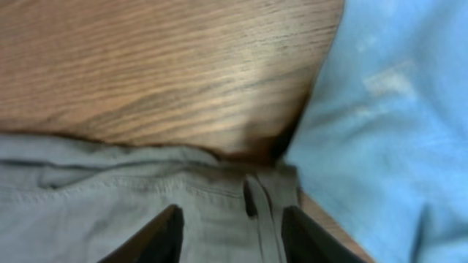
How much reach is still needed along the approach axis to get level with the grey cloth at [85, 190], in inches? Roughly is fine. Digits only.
3
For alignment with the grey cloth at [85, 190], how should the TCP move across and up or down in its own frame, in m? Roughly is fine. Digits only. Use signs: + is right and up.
(-0.12, -0.05)
